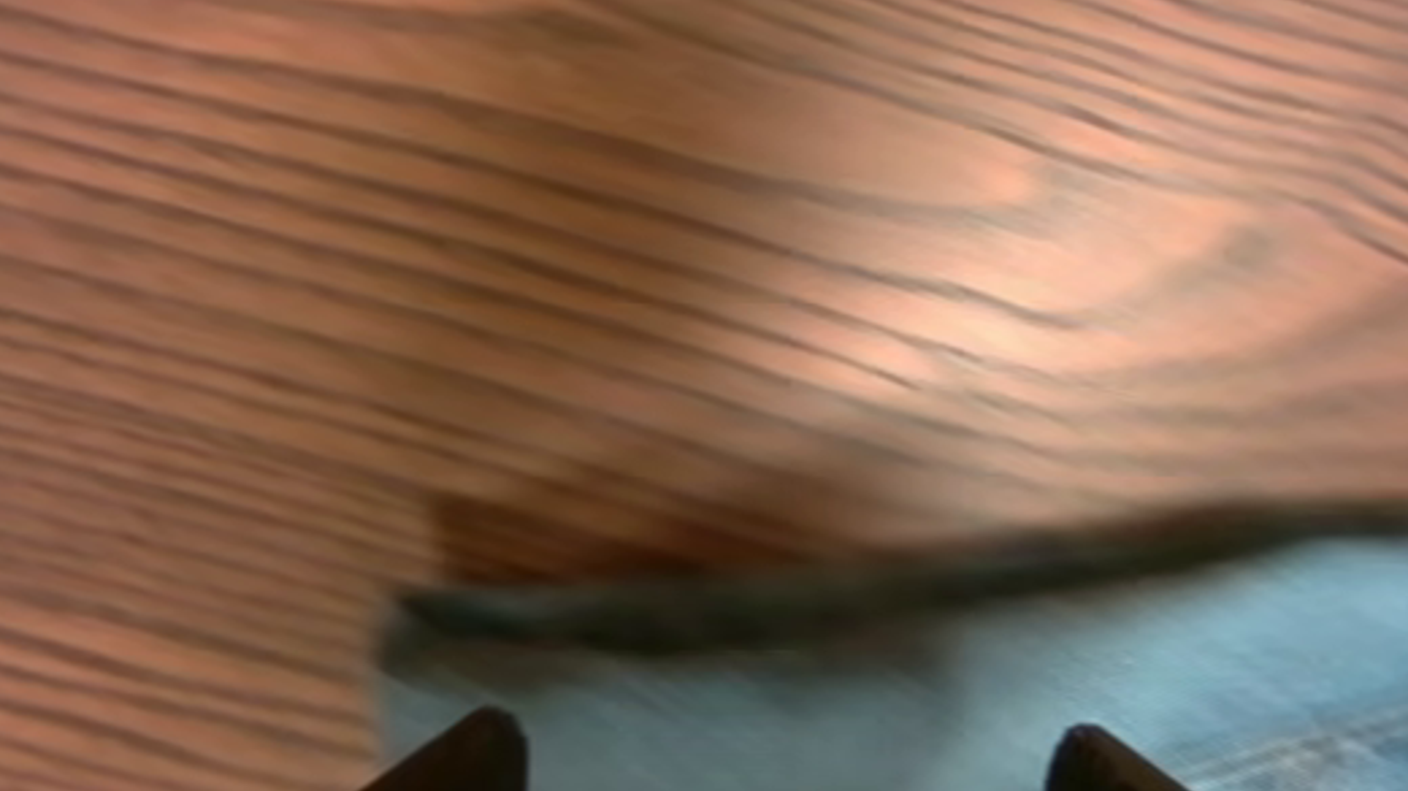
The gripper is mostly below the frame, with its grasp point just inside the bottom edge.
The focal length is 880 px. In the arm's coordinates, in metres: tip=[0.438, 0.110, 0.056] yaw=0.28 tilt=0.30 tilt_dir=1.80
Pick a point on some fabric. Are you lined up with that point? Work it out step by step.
Fabric: pixel (1371, 686)
Going straight down, the gripper lands at: (781, 580)
Error right in the image ≈ 0.111 m
Error up in the image ≈ -0.020 m
Image right, in the arm's axes = (cos(yaw), sin(yaw)) = (cos(0.28), sin(0.28)) = (0.961, 0.276)
Image up, in the arm's axes = (-sin(yaw), cos(yaw)) = (-0.276, 0.961)
Move = error right × image right + error up × image up = 0.111 × (0.961, 0.276) + (-0.020) × (-0.276, 0.961) = (0.112, 0.011) m
New position = tip + move = (0.438, 0.110) + (0.112, 0.011) = (0.550, 0.121) m
Distance to move = √(0.112² + 0.011²) = 0.113 m
Lined up (within 0.02 m)? 0.113 ≥ 0.02, so no
